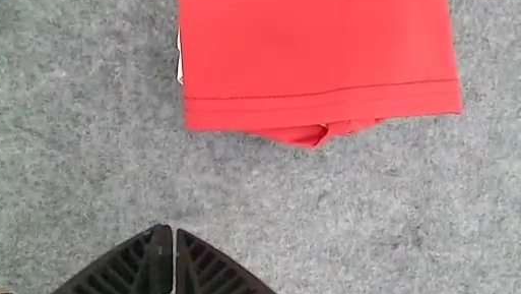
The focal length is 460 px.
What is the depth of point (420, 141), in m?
0.300
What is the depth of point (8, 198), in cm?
24.6
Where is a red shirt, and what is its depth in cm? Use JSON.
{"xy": [316, 22], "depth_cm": 22.6}
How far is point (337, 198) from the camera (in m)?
0.294
